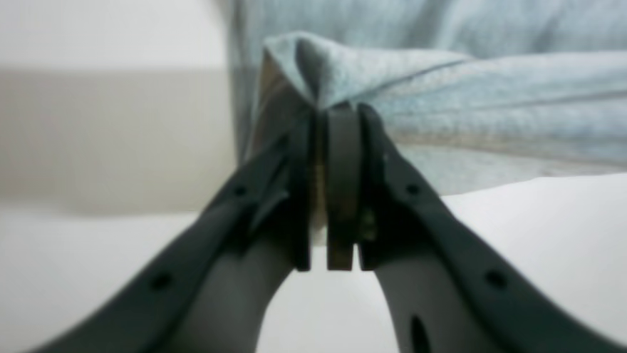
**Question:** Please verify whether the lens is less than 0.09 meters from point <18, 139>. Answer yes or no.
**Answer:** no

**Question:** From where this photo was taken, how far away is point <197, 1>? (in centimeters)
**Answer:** Its depth is about 20.4 centimeters.

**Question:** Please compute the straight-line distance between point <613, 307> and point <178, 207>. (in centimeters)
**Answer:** Looks like 27.5 centimeters.

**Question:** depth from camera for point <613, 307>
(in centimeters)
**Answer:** Around 24.0 centimeters.

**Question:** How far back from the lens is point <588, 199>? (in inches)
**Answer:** 9.0 inches from the camera.

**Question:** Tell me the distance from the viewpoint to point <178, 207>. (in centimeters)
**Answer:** Approximately 22.7 centimeters.

